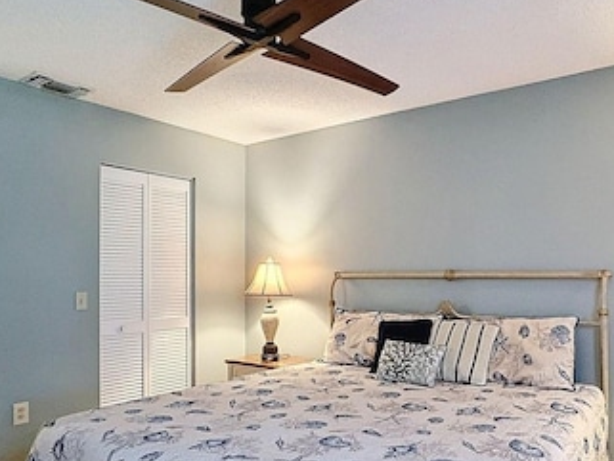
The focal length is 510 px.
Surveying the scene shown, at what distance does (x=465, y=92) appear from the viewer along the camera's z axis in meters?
3.40

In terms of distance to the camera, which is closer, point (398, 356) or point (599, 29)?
point (599, 29)

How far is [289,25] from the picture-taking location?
74.9 inches

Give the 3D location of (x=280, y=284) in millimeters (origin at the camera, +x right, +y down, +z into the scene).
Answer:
(-193, 460, 4285)

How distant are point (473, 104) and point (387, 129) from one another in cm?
69

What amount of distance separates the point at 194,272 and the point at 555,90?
3.11 meters

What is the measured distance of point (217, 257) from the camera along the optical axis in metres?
4.68

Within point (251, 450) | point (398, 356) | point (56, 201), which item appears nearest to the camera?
point (251, 450)

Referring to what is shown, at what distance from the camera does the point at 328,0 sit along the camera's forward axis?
1736 mm

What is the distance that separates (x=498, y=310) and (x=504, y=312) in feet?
0.14

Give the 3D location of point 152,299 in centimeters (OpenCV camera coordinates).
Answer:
(-120, 57, 426)

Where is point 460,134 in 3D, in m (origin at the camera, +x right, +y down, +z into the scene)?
(1.07, -0.65, 3.50)

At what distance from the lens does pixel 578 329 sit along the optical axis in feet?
9.31

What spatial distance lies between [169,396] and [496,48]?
2.46 metres

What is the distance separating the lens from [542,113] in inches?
123

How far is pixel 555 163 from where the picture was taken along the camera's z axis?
3.05m

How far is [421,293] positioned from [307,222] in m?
1.26

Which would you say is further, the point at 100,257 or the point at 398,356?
the point at 100,257

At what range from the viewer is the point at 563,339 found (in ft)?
8.75

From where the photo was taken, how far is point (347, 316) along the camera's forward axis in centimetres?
366

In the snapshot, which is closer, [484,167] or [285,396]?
[285,396]

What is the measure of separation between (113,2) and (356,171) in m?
2.05

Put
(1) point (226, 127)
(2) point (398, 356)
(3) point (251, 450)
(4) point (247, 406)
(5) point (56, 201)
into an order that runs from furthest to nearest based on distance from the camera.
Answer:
1. (1) point (226, 127)
2. (5) point (56, 201)
3. (2) point (398, 356)
4. (4) point (247, 406)
5. (3) point (251, 450)
